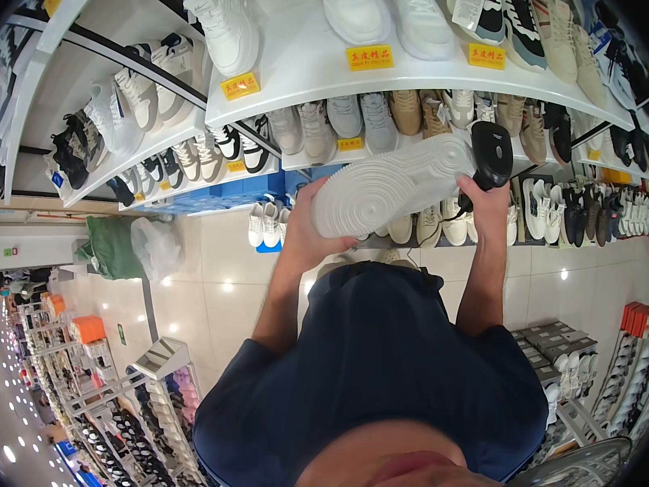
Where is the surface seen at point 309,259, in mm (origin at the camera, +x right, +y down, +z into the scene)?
(-21, 23, 360)

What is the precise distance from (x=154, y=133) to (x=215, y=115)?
20.1 centimetres

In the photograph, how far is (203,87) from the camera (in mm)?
437

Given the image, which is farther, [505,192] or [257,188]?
[257,188]

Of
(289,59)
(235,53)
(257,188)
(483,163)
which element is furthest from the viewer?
(257,188)

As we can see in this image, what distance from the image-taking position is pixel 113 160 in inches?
22.08

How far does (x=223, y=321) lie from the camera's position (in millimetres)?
1807

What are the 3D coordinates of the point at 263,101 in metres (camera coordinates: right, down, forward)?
(-0.108, -0.259, 0.392)

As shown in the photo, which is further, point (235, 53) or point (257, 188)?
point (257, 188)

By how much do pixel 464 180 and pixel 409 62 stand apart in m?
0.229

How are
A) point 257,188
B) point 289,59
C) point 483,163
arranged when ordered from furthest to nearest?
point 257,188 > point 289,59 > point 483,163

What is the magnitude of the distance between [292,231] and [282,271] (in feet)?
0.207

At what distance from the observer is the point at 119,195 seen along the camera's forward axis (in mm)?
1018

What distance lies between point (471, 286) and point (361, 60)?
1.398 ft

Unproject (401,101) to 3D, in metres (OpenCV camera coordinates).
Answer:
(0.223, -0.406, 0.609)

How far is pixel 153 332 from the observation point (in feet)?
6.770

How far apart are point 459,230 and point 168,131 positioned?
1.025m

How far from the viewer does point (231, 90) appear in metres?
0.386

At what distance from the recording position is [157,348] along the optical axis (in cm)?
198.1

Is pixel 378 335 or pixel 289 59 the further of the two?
pixel 289 59

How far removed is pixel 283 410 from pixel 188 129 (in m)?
0.542

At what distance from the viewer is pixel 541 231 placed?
80.1 centimetres

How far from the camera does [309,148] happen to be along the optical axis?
28.51 inches
